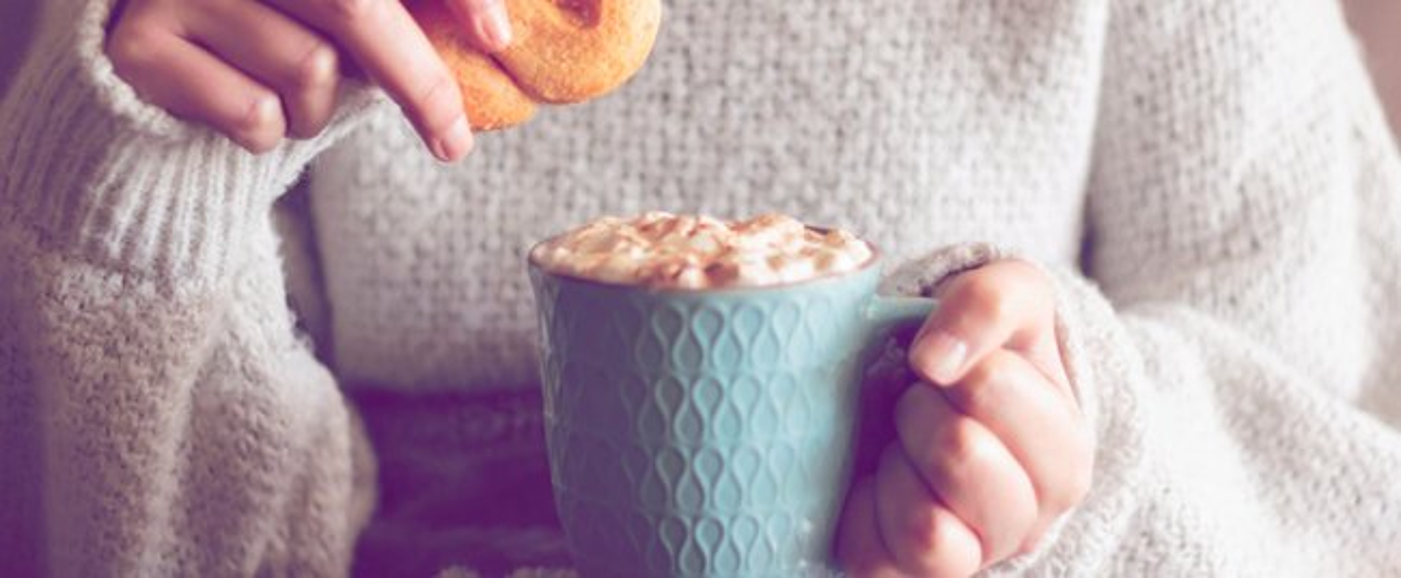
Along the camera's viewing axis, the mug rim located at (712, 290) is 552 millimetres out.
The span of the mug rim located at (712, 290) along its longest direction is 91 millimetres.
